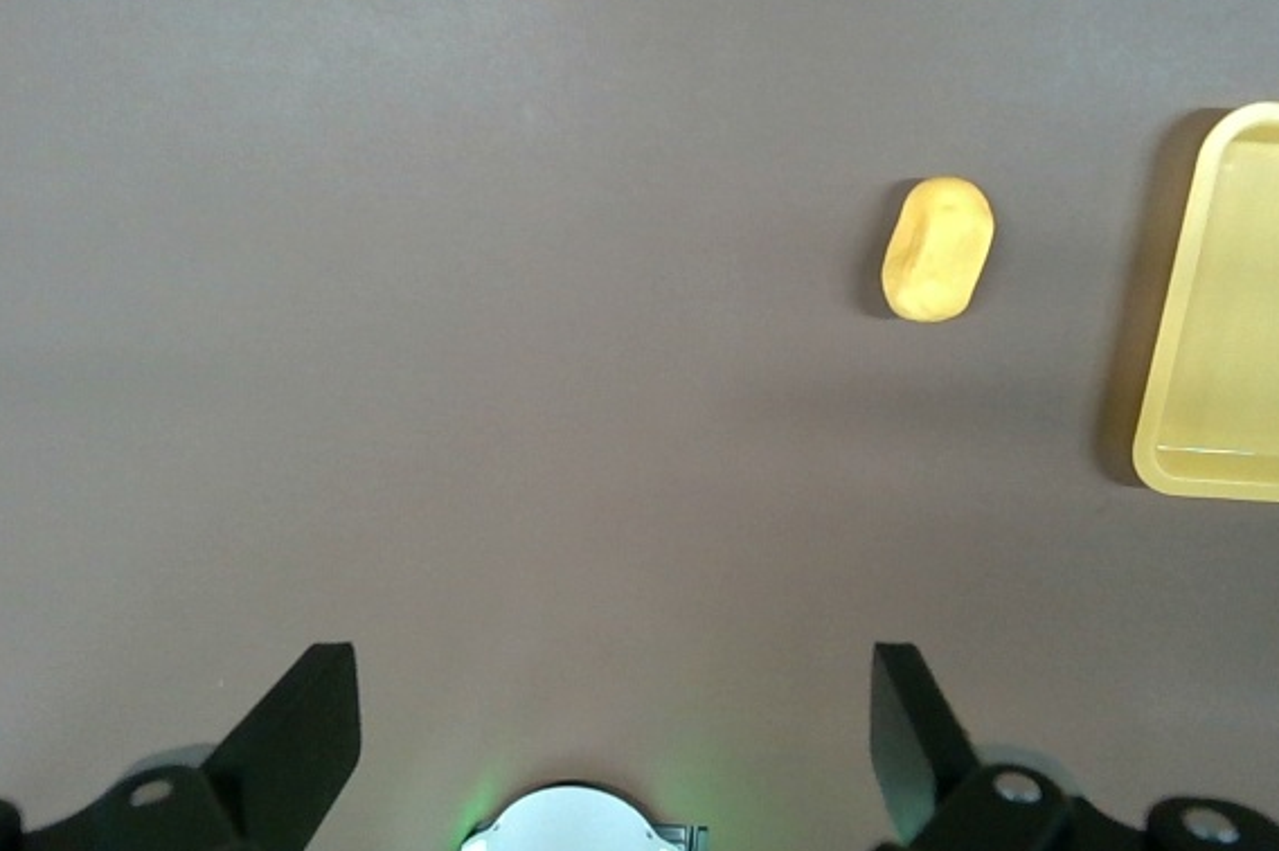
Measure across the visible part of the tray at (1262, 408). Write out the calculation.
Actual span ≈ 26.7 cm
Opposite edges: (1258, 104), (1258, 498)
Span in pixels = 498 - 104 = 394 px
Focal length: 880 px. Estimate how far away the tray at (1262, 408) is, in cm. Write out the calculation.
Depth = focal length × actual span / span in pixels = 880 × 26.7 / 394 = 59.6 cm
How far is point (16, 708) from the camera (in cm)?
70.2
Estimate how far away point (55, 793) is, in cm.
72.5
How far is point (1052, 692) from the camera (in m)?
0.67
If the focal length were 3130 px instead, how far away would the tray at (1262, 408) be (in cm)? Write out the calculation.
Depth = focal length × actual span / span in pixels = 3130 × 26.7 / 394 = 212.1 cm
